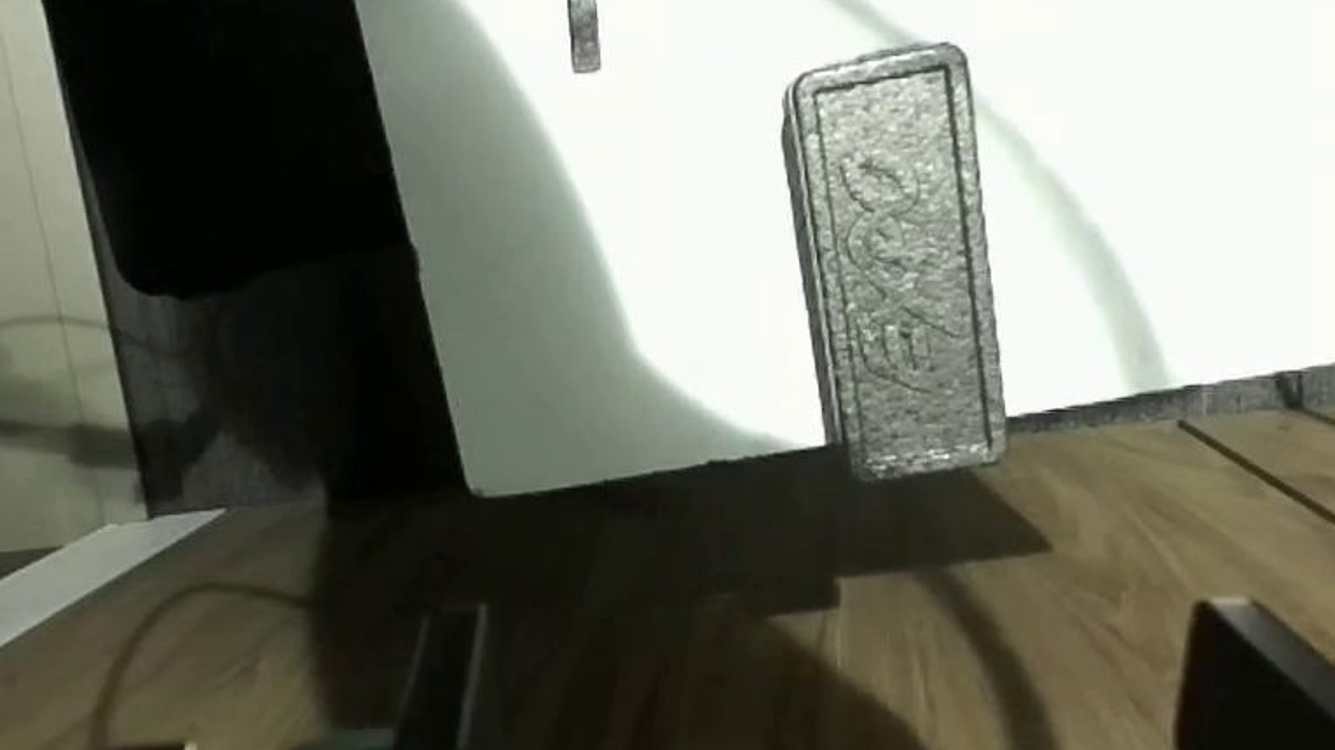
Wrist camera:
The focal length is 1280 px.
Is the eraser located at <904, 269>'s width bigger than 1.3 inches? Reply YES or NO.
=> YES.
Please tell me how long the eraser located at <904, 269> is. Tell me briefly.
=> At full length, the eraser located at <904, 269> measures close to 5 inches.
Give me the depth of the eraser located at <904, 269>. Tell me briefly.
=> In this image, the depth of the eraser located at <904, 269> is roughly 16 inches.
